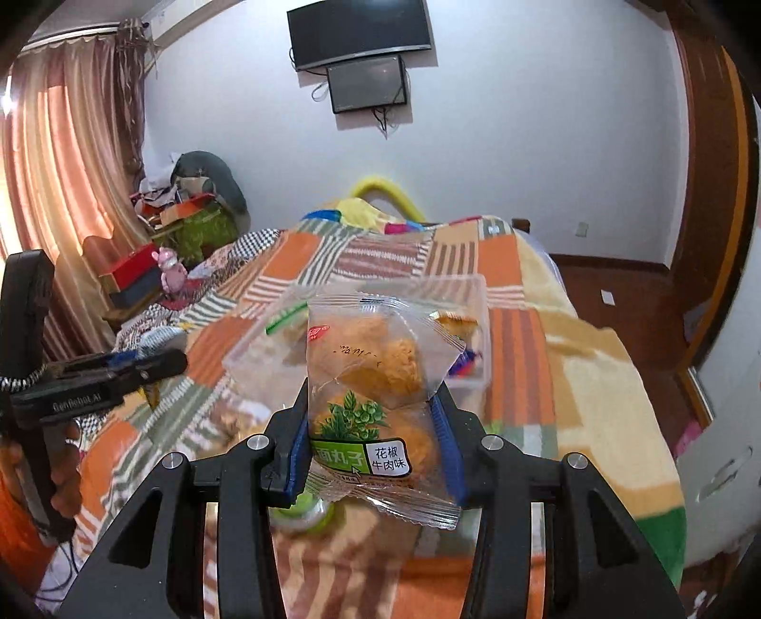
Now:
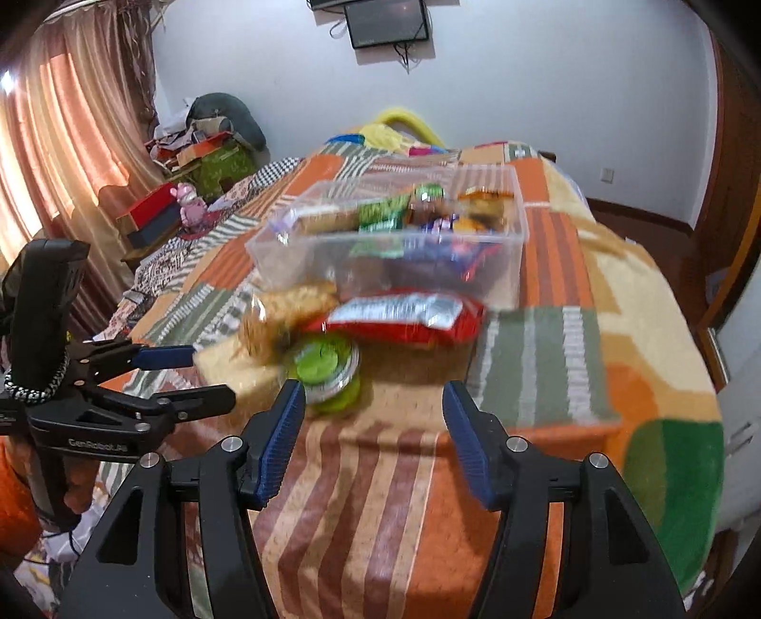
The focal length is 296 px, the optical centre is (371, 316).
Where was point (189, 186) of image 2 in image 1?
[170, 252]
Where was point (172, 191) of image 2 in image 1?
[154, 254]
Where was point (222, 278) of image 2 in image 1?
[202, 371]
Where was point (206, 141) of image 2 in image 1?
[189, 201]
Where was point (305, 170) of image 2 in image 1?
[282, 248]
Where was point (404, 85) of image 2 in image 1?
[382, 151]
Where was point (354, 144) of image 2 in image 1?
[331, 221]
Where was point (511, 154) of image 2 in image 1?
[485, 231]
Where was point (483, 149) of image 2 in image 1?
[457, 227]
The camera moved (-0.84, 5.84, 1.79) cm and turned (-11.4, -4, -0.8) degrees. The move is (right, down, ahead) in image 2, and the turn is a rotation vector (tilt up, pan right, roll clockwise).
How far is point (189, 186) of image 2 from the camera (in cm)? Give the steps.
In image 1: (170, 252)
Lens distortion: too large to triangulate
Estimated depth ~ 93.0 cm
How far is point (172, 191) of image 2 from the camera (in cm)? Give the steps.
In image 1: (154, 254)
Lens distortion: too large to triangulate
Estimated depth ~ 92.9 cm
